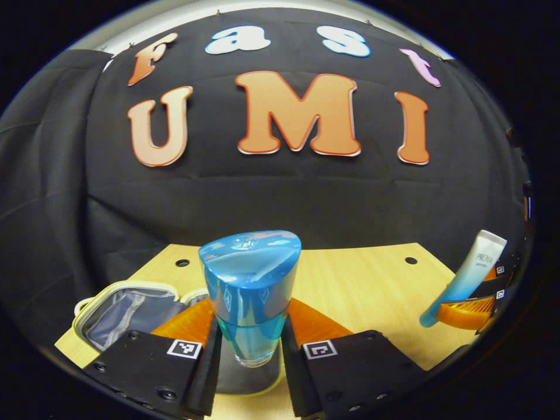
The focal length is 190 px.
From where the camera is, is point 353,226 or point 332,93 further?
point 353,226

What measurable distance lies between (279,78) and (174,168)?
1.616 feet

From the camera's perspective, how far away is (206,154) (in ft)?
1.79

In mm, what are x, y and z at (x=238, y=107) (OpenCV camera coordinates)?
(-116, -360, 486)

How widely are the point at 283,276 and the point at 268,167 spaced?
1.771ft

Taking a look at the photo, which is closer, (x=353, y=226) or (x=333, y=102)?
(x=333, y=102)

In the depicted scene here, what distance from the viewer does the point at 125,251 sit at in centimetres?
66.4

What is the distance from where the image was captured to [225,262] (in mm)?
76

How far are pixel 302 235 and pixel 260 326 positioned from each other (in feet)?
2.01

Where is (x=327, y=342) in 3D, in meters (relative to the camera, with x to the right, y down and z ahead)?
(0.027, 0.072, 0.067)

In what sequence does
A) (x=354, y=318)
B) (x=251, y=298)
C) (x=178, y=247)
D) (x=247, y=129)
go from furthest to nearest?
(x=178, y=247)
(x=247, y=129)
(x=354, y=318)
(x=251, y=298)

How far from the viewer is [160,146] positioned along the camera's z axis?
0.52 m

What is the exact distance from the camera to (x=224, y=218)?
645 millimetres

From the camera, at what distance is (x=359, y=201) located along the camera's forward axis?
0.63m

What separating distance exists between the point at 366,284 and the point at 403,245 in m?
0.39

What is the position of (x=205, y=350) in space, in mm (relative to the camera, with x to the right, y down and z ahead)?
(-33, 79, 61)

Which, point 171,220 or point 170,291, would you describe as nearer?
point 170,291

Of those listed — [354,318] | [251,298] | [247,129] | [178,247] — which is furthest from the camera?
[178,247]

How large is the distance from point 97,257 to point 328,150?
1202 mm

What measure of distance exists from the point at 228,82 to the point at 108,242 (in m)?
0.97

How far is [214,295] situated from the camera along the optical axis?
76 millimetres

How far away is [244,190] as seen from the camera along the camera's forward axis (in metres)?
0.61

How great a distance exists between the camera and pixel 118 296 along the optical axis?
12.33 inches
